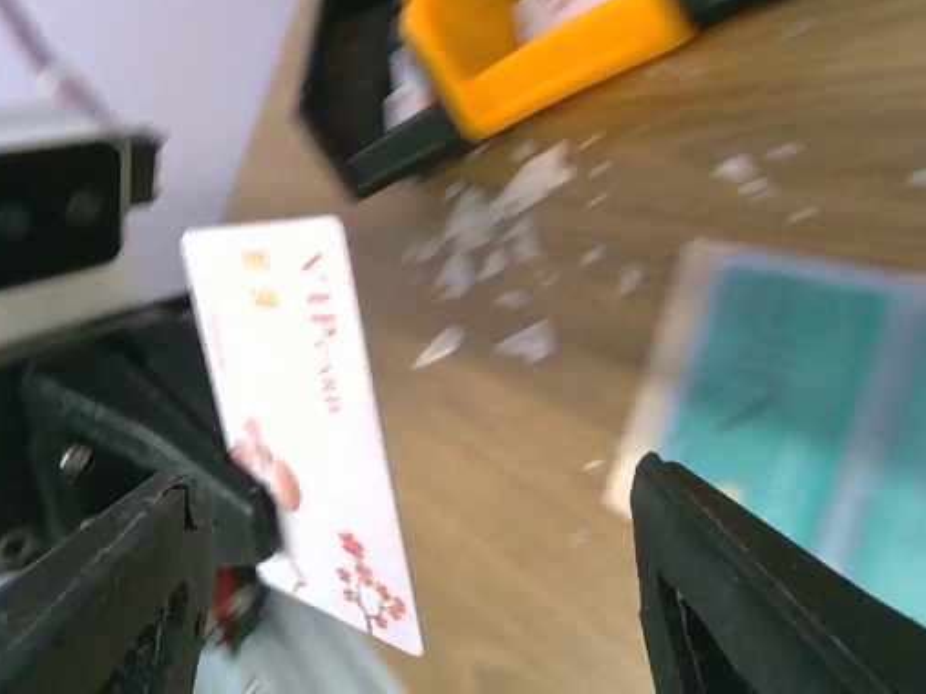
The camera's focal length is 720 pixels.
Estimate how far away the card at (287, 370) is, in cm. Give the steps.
True span ≈ 8.5 cm
Edges: (260, 224), (333, 613)
Span in the image = √((333 − 260)² + (613 − 224)²) = 396 px
Distance from the camera = focal length × true span / span in the image = 720 × 8.5 / 396 = 15.5 cm
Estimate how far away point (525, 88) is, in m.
0.328
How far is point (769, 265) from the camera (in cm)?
24.6
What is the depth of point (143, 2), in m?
0.727
